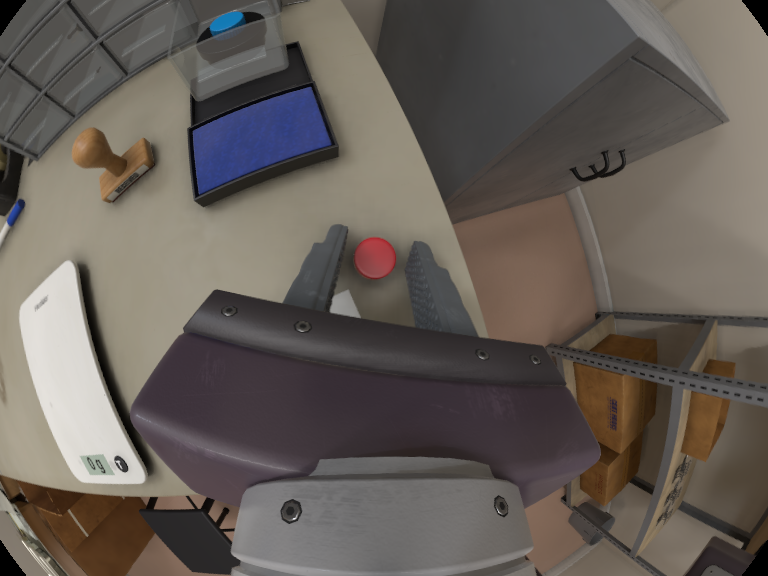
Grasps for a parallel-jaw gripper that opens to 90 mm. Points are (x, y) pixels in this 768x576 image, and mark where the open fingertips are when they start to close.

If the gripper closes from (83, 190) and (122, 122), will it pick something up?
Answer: Yes

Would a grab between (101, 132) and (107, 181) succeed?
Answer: Yes

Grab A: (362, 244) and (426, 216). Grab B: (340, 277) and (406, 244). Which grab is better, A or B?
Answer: B

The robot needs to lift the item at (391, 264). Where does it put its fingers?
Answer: [[346, 235], [401, 283]]

